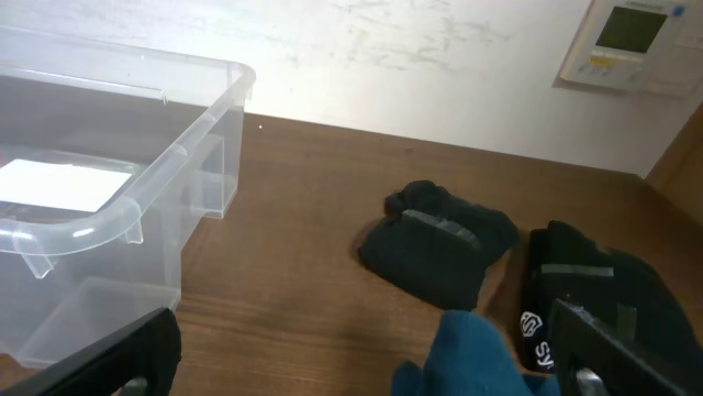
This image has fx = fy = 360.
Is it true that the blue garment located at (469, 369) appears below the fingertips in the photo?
Yes.
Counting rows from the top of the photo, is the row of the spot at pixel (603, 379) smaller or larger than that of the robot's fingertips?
Larger.
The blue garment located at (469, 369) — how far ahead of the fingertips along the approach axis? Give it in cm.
4.0 cm.
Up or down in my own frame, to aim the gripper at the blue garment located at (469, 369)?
Down.
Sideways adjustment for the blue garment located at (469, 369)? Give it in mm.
Right: 54 mm.
